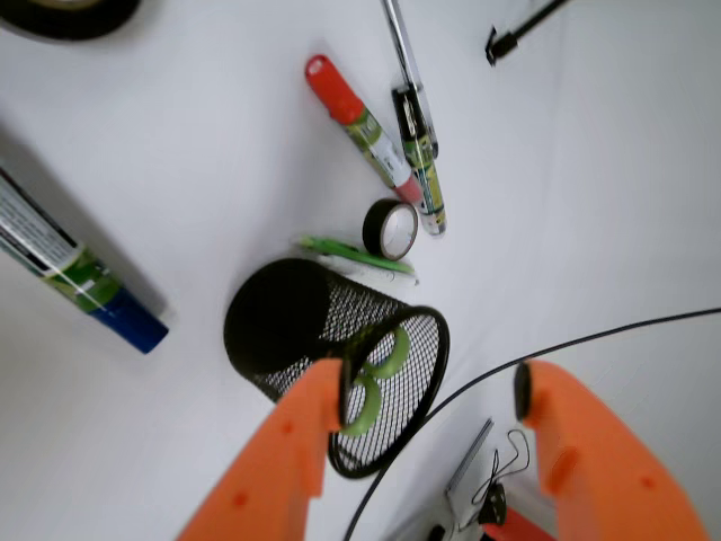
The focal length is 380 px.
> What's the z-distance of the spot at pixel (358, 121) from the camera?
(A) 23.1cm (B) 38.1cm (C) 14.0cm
(A) 23.1cm
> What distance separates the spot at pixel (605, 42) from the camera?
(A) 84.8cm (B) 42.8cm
(B) 42.8cm
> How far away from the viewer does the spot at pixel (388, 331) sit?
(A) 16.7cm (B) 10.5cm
(A) 16.7cm
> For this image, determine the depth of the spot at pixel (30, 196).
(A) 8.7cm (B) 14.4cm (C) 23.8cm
(B) 14.4cm
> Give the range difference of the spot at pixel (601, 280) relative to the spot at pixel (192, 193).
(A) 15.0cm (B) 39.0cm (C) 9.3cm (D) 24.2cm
(B) 39.0cm
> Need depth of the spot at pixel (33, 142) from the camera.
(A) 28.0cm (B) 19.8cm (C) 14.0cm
(C) 14.0cm
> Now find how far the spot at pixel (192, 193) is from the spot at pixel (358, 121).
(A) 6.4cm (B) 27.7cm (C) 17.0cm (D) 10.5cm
(D) 10.5cm
